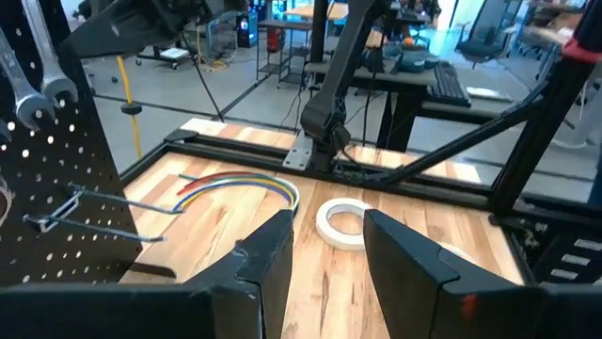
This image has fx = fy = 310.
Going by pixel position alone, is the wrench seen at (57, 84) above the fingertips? yes
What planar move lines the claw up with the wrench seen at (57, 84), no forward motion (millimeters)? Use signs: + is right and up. [-226, 38]
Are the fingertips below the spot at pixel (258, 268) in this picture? no
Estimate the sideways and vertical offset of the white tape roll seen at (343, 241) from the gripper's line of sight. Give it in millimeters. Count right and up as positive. [55, -223]
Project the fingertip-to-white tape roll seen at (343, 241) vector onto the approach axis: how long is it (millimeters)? 339
